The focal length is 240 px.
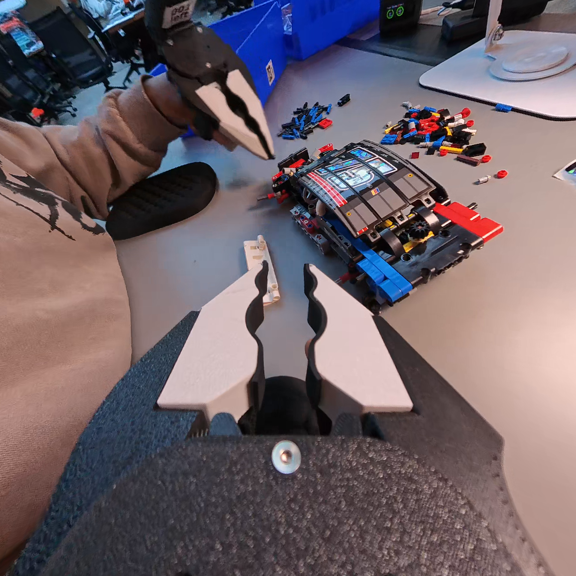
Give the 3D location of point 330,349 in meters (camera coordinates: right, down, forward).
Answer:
(0.014, 0.020, 0.079)

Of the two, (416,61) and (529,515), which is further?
(416,61)

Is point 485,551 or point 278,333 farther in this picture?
point 278,333

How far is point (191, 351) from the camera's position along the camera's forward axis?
78 mm

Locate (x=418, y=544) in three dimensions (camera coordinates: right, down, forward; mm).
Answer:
(21, 42, 39)

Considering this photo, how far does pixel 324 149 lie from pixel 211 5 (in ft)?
23.806

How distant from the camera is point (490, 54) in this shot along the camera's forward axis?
1.115ft

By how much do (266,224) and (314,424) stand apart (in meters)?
0.224

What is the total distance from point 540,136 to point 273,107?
1.363 feet

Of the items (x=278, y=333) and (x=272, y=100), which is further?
(x=272, y=100)

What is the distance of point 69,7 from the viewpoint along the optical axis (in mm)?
3139

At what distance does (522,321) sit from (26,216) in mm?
436

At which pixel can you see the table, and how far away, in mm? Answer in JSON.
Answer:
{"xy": [467, 327], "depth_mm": 176}

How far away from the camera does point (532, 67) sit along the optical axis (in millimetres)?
293

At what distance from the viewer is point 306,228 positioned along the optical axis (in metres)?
0.256

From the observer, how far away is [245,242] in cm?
28.0

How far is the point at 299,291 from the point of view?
23.5 centimetres

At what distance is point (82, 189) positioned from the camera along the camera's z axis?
1.270ft
